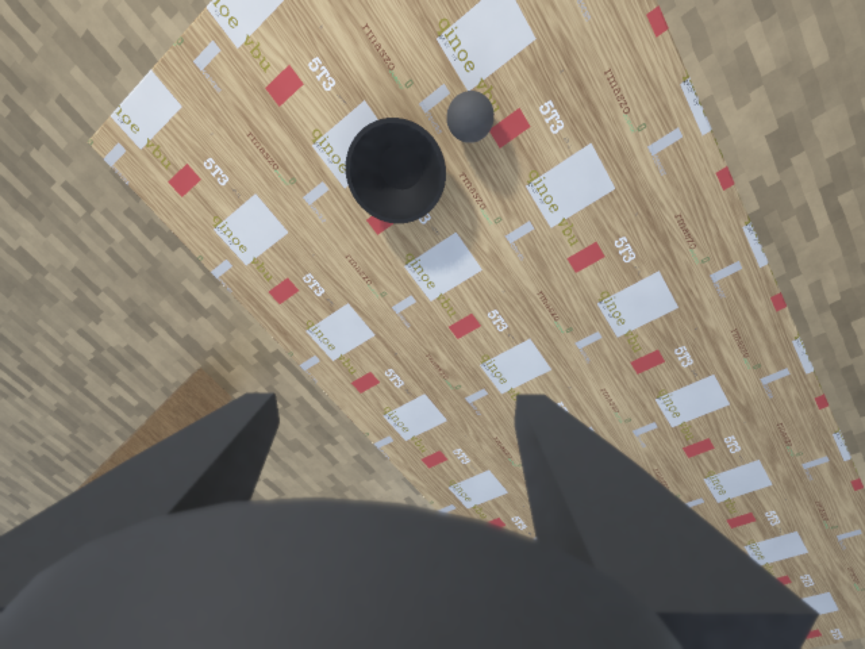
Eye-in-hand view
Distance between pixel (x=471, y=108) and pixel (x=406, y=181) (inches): 4.0 inches
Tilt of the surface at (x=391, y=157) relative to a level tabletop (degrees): 1°
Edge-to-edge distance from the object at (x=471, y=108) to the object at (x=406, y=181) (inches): 0.6 inches
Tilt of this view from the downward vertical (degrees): 29°
